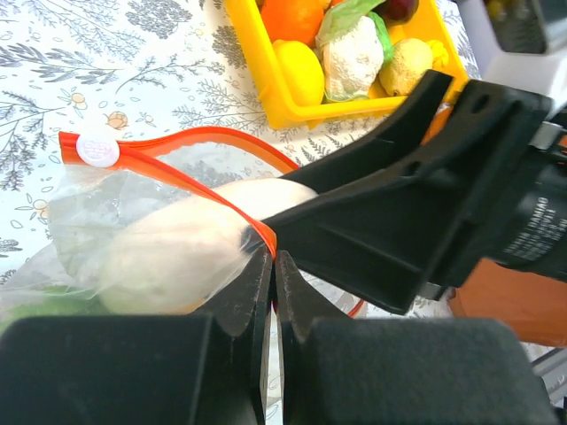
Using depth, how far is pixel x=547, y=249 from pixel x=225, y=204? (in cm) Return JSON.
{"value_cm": 14.6}
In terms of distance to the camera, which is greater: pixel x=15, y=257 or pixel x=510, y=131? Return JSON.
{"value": "pixel x=15, y=257"}
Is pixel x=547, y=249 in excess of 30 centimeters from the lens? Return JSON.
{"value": false}
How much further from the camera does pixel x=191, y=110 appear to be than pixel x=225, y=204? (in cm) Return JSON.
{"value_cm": 21.7}
